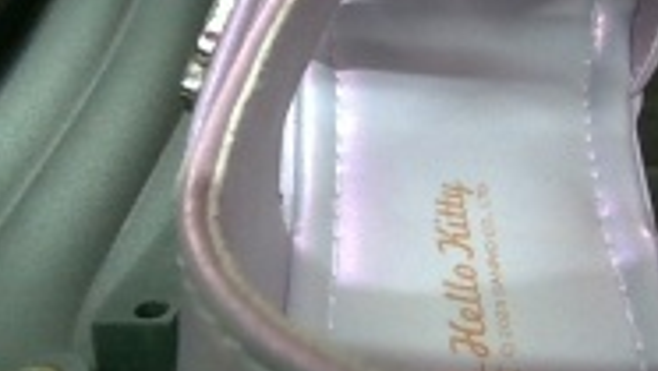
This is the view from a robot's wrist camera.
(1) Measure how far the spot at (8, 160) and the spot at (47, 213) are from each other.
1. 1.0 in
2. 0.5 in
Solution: 2
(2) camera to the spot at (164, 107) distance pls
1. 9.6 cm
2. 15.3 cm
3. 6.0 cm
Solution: 2
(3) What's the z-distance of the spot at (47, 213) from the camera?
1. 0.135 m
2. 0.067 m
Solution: 1
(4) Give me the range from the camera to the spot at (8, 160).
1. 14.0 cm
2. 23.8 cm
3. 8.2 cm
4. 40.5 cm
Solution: 1
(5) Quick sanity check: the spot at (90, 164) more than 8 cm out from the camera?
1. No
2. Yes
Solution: 2
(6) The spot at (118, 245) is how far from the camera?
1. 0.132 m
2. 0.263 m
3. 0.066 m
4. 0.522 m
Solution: 1
